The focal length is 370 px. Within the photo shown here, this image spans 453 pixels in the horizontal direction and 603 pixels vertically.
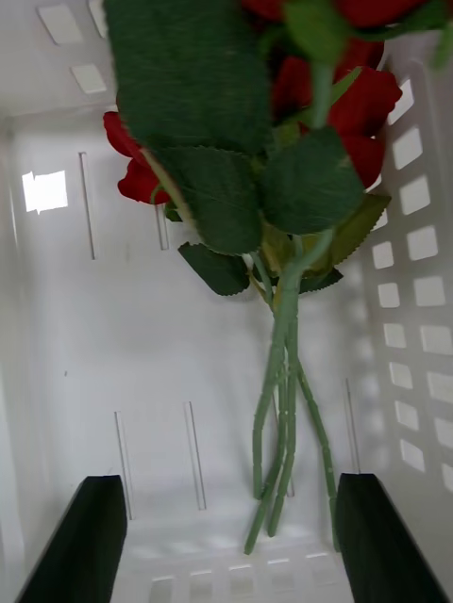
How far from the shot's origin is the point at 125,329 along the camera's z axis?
0.801 feet

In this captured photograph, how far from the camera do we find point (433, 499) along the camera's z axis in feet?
0.656

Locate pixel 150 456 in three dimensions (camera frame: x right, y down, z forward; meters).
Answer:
(-0.047, 0.101, 0.243)

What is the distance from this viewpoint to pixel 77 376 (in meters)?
0.244

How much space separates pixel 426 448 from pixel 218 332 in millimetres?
138

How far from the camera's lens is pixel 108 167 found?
0.807ft

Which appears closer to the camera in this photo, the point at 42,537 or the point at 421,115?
the point at 421,115

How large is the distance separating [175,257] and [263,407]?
11.4 centimetres

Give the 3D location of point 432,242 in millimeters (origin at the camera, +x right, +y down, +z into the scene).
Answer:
(104, -30, 181)

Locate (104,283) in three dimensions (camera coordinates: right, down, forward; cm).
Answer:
(-7.7, -1.3, 24.5)

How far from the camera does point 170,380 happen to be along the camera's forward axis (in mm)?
244

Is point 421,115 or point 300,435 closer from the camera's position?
point 421,115

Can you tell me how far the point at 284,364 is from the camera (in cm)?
23.9

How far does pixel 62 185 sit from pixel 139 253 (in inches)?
2.74

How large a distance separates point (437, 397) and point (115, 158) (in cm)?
24.0

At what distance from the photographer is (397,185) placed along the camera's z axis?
0.204m

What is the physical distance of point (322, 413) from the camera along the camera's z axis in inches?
9.66

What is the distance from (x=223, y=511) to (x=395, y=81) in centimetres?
27.2

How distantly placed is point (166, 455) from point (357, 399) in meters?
0.131

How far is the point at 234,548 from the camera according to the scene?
242 mm

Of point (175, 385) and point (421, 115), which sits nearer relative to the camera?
point (421, 115)
